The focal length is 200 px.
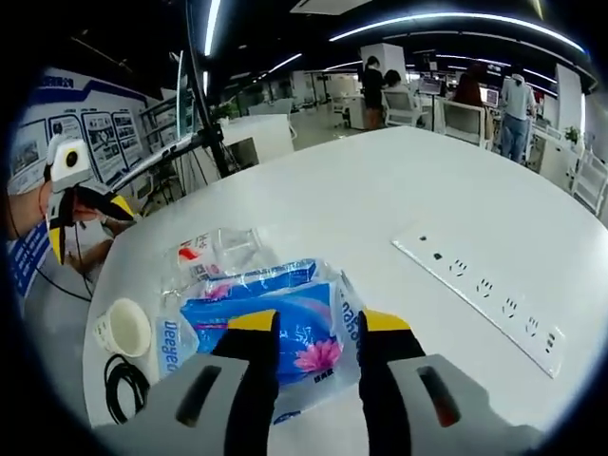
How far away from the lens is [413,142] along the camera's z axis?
54.8 centimetres

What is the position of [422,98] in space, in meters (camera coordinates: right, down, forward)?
(1.795, -2.037, 2.525)

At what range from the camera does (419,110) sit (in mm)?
2157

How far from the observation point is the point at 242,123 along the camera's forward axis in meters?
1.919

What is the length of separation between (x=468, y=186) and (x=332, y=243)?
30.8cm

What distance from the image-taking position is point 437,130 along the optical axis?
8.831 feet

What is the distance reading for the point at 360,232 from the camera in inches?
10.32

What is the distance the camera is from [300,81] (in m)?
4.158

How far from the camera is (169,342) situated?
0.134m

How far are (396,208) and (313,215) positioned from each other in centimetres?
13.0

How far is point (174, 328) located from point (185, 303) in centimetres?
5.4

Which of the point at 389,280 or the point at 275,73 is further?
the point at 275,73

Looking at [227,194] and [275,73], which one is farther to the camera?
[275,73]

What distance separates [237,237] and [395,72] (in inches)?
107.04

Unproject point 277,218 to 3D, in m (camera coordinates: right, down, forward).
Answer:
(-0.058, -0.004, 0.320)

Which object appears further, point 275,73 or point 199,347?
point 275,73

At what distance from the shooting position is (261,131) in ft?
5.683

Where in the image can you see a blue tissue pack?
(284, 327)
